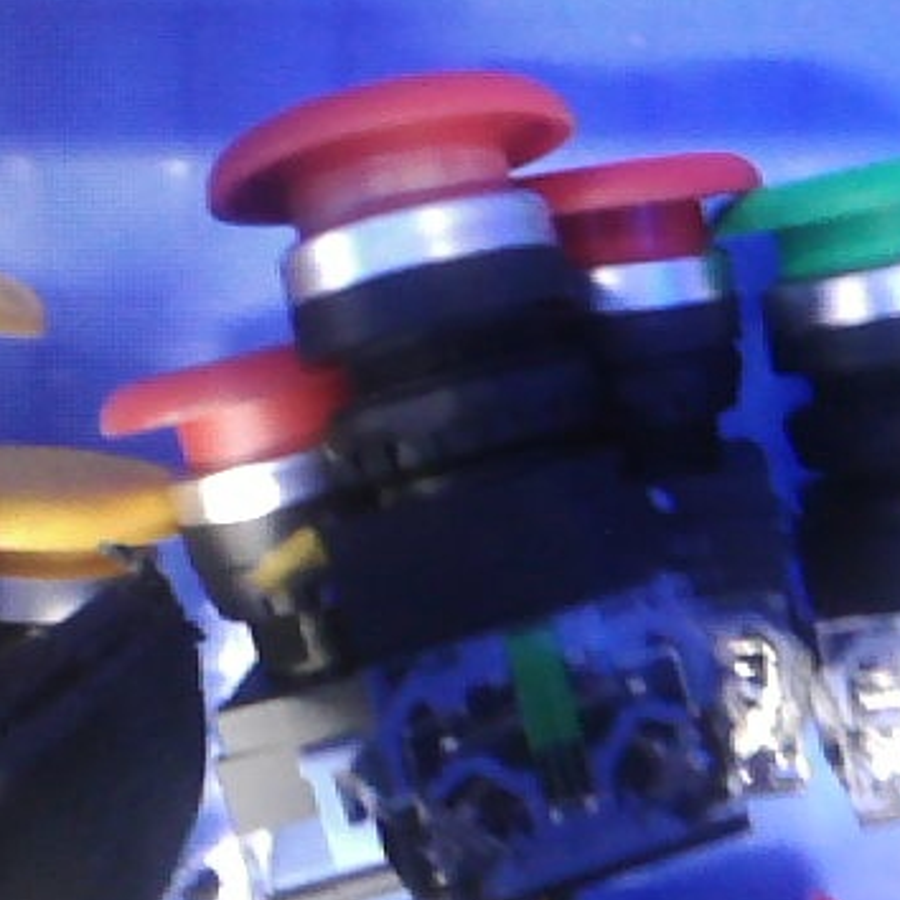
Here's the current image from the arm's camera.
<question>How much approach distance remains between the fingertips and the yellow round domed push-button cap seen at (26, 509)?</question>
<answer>3.3 cm</answer>
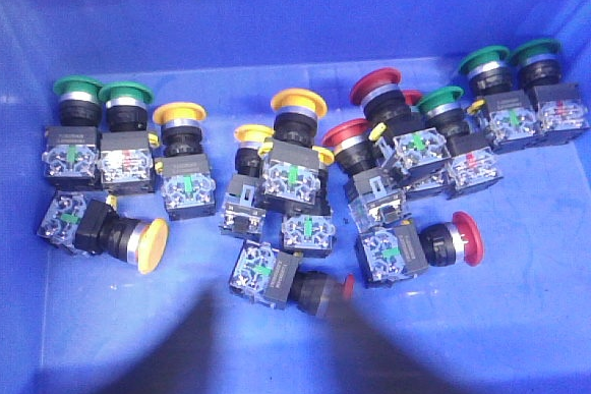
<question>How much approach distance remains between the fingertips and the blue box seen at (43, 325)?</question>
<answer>18.2 cm</answer>
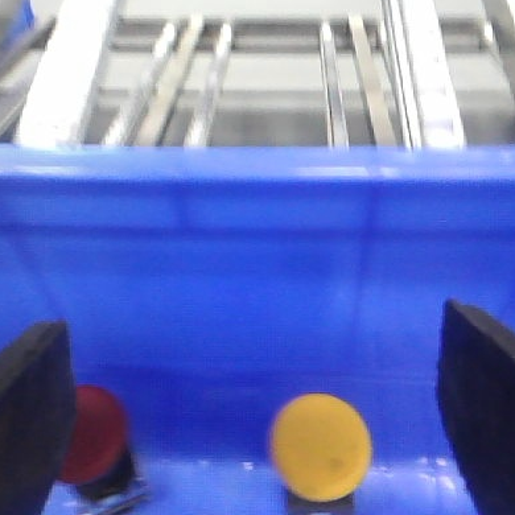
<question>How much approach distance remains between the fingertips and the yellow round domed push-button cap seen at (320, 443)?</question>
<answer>9.4 cm</answer>
